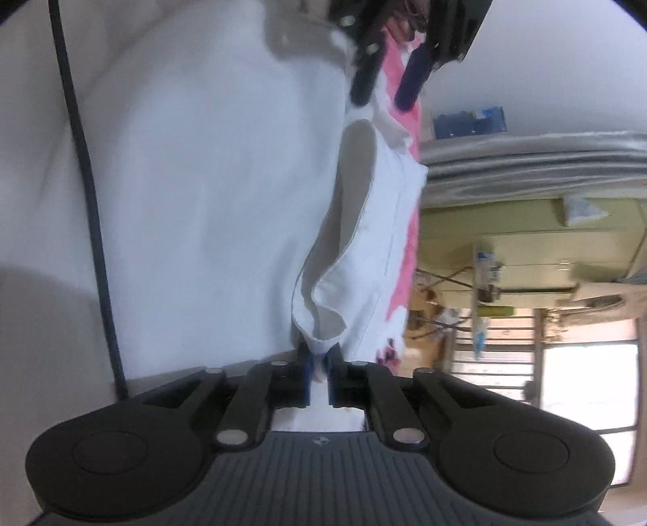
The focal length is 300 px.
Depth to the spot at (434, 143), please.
128.7 centimetres
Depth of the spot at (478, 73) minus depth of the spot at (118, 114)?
98.8 centimetres
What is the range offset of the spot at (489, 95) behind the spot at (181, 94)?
104.9 centimetres
